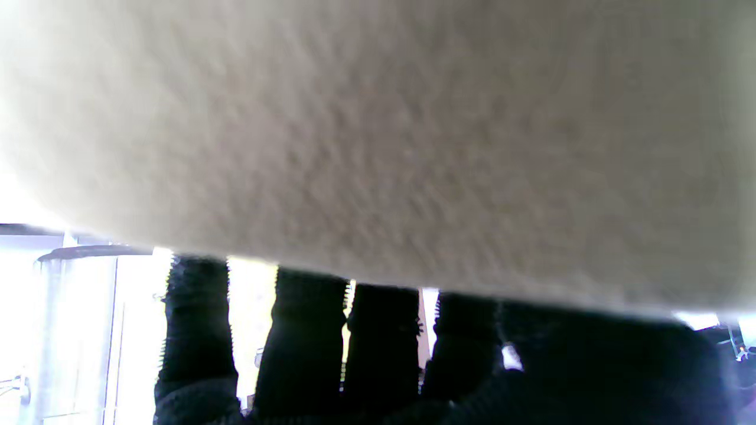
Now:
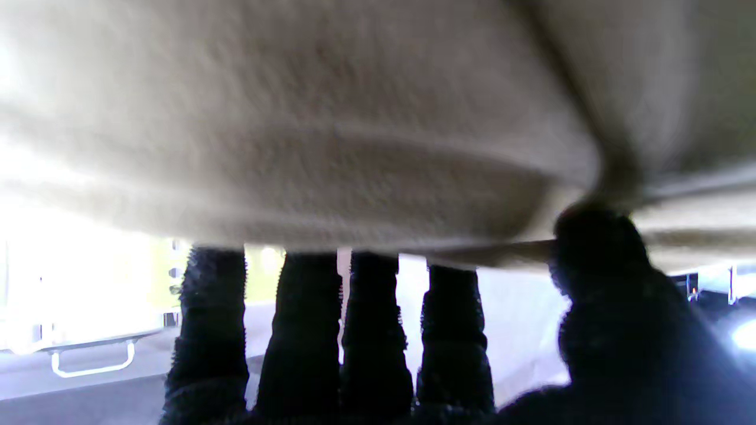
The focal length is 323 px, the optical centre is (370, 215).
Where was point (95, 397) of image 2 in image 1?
out of view
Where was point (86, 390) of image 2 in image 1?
out of view
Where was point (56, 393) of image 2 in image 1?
out of view
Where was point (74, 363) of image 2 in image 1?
out of view
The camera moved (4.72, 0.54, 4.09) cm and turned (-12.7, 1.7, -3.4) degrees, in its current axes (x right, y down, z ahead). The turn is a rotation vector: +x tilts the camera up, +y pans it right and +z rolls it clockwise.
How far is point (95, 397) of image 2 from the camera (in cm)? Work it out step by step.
Same point in image 1: out of view, so can't triangulate
Depth ~ 41.3 cm
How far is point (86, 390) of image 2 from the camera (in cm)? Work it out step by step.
Same point in image 1: out of view, so can't triangulate
Depth ~ 40.9 cm
